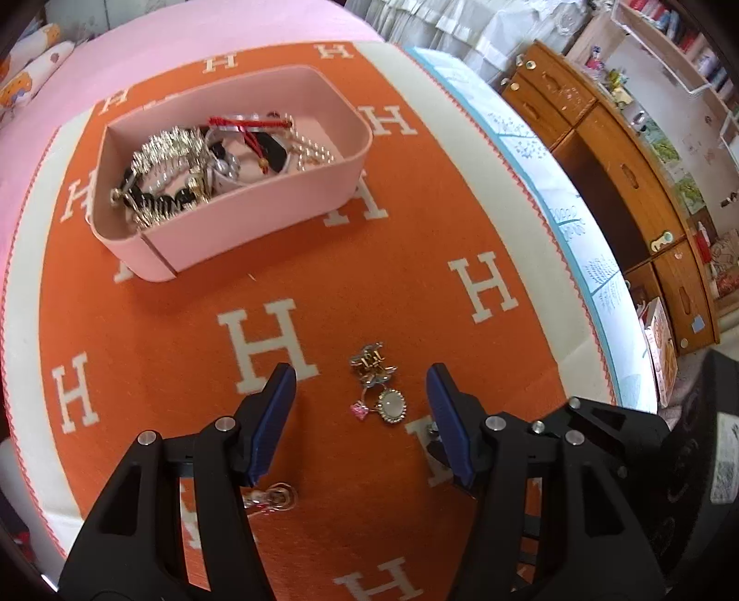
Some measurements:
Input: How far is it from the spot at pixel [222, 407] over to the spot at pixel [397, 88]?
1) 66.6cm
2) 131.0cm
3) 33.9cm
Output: 3) 33.9cm
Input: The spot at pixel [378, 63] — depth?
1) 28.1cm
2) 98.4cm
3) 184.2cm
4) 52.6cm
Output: 1) 28.1cm
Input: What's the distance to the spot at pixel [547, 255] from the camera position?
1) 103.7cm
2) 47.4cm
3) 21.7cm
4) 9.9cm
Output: 3) 21.7cm
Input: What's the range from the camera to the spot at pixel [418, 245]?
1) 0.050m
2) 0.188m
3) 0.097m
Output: 2) 0.188m
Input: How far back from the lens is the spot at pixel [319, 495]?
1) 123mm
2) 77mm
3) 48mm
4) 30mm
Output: 1) 123mm
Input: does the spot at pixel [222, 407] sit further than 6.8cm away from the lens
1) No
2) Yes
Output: 2) Yes
